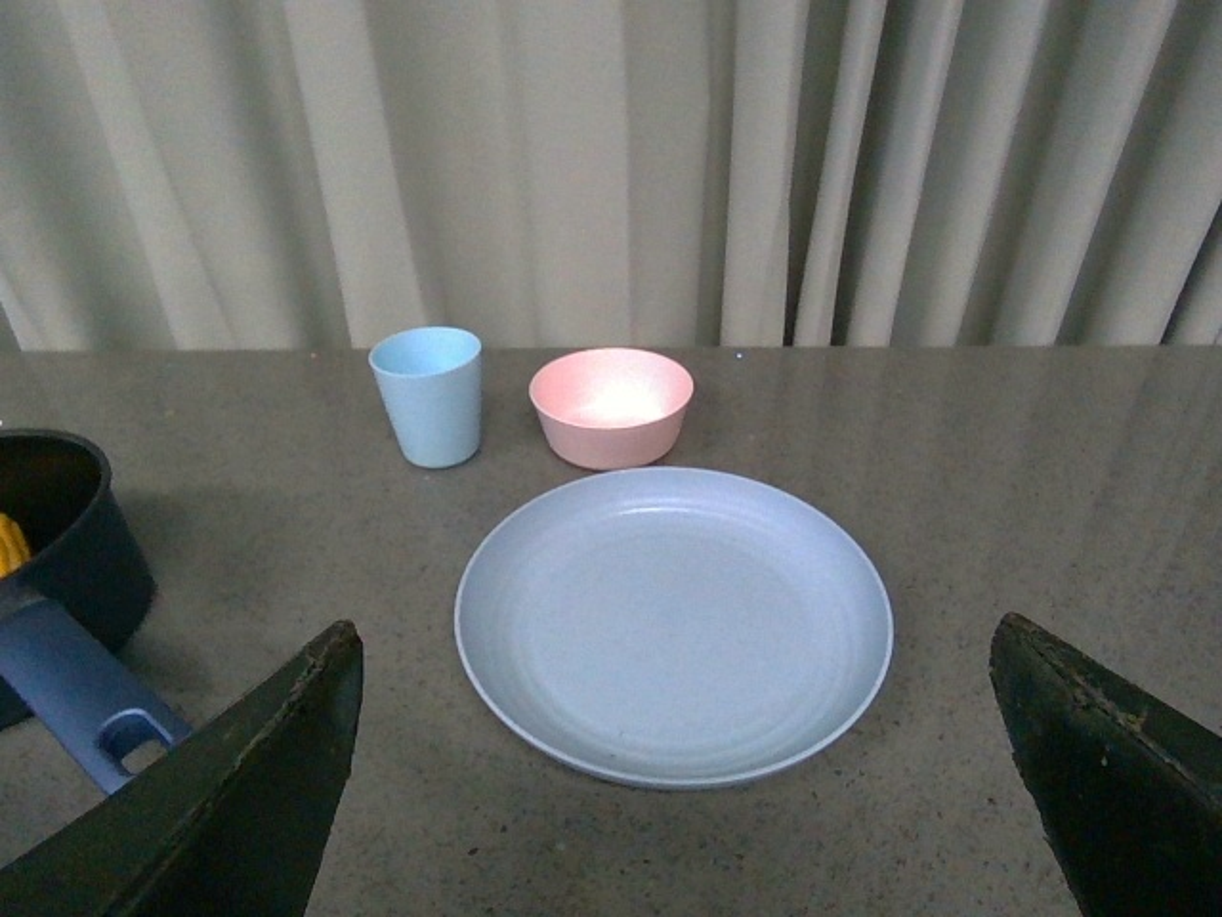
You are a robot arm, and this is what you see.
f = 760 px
Input: Which way does the pink bowl at (x=613, y=402) have to go in the picture to reach the plate at (x=676, y=629)? Up or down?
Output: Down
Input: Which way across the photo must the cup be dragged so that it reaches the corn? Answer right or left.
Output: Left
Input: Which direction in the image, down or up, should the cup be moved toward the plate at (x=676, y=629)?
Output: Down
Input: To end up at the pink bowl at (x=613, y=402), does the plate at (x=676, y=629) have to move farther from the camera or closer to it?
Output: Farther
Input: To move the plate at (x=676, y=629) onto the spot where the corn at (x=20, y=543) is, which way and how far in camera left/right, up/down and forward/back?
Output: Left 15.1 inches, up 1.6 inches, forward 1.6 inches
Input: Determine if the corn sits right or left of the pink bowl at (x=613, y=402) in the picture.
Output: Left
Input: is the cup more than 6 inches across
Output: No
